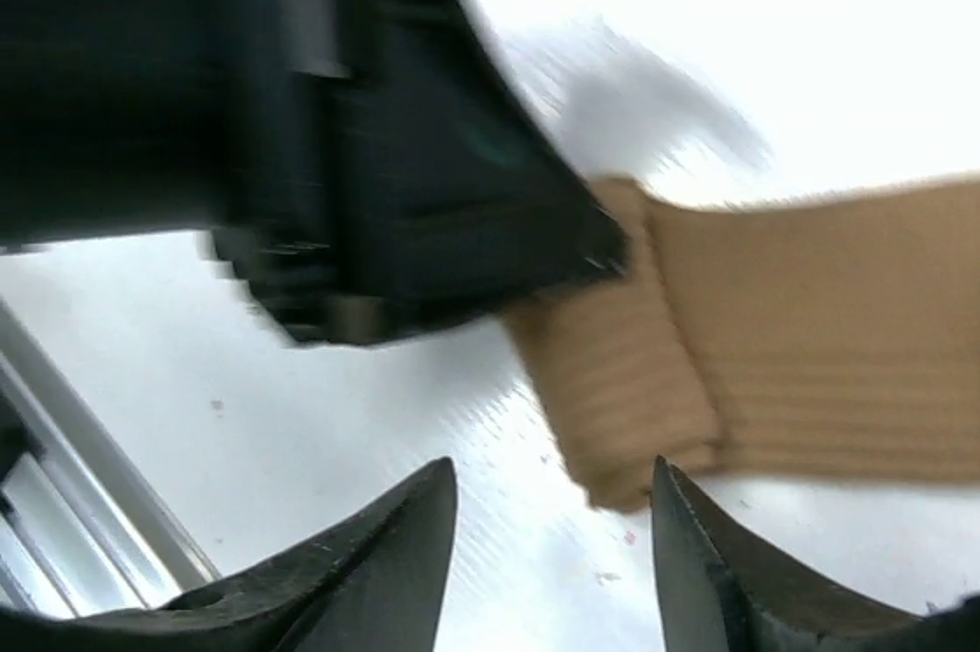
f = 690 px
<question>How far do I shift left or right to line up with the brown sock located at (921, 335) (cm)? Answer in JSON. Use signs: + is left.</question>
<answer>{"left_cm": -10.0}</answer>
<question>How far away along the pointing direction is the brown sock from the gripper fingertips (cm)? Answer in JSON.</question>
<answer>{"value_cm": 5.3}</answer>
